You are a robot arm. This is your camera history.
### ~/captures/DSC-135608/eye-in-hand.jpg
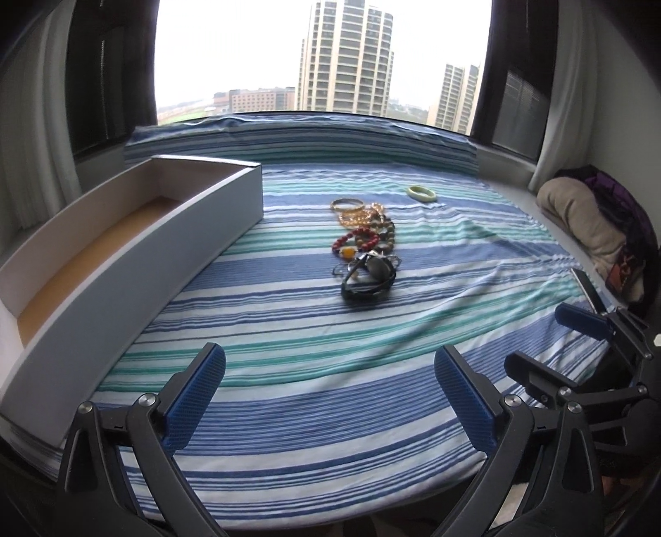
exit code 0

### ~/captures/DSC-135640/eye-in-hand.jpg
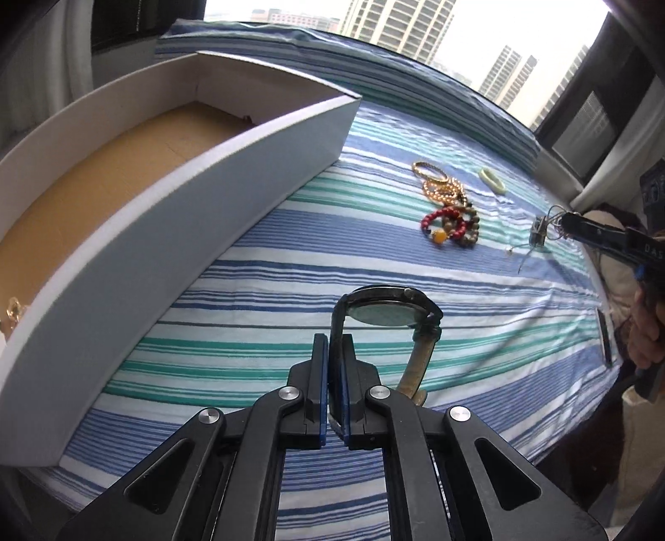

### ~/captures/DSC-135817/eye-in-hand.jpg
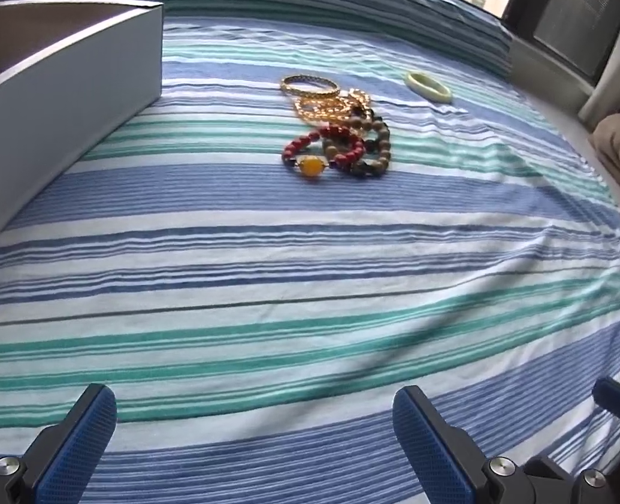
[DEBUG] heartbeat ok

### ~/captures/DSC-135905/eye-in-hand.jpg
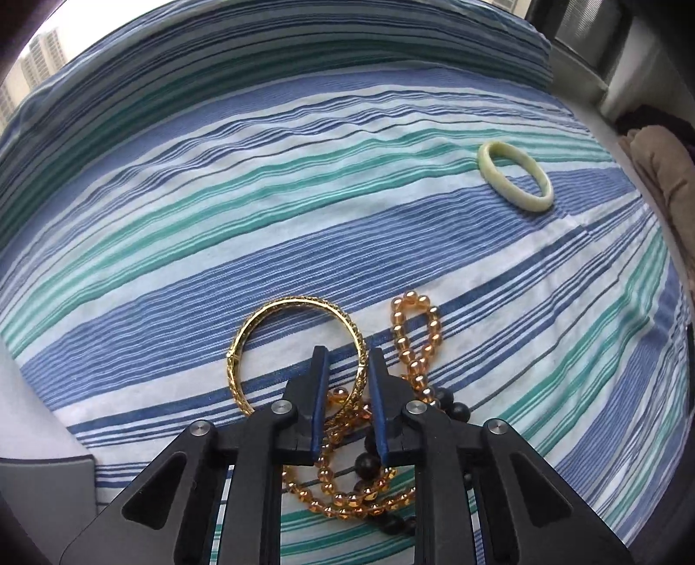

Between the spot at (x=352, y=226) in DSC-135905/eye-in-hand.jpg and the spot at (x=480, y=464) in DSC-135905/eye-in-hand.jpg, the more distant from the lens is the spot at (x=352, y=226) in DSC-135905/eye-in-hand.jpg.
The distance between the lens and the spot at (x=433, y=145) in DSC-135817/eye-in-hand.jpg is 0.388 m.
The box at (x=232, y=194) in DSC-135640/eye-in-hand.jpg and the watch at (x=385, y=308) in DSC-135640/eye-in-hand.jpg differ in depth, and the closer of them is the watch.
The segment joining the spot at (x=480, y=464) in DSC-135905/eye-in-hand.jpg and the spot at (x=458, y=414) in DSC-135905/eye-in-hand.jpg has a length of 0.047 m.
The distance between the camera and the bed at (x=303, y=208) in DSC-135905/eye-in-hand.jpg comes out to 0.153 m.
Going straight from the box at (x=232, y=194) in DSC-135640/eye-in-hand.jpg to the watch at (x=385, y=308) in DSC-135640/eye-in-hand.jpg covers 0.136 m.
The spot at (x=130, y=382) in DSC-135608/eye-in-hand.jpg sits 0.189 m from the camera.
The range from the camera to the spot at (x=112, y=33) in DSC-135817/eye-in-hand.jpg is 0.213 m.
